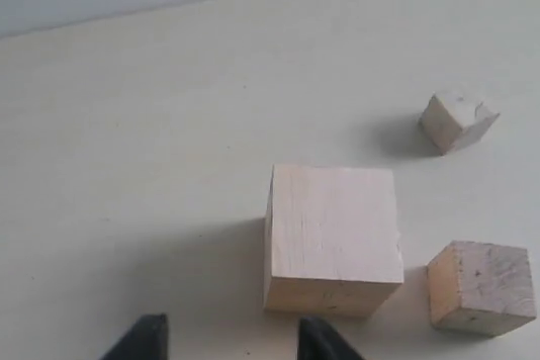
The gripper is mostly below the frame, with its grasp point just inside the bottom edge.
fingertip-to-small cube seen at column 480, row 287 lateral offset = right by 15.8 cm
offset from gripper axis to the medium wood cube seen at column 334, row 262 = right by 5.9 cm / down by 5.6 cm
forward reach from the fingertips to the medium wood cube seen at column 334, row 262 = 16.9 cm
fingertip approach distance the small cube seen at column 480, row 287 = 18.6 cm
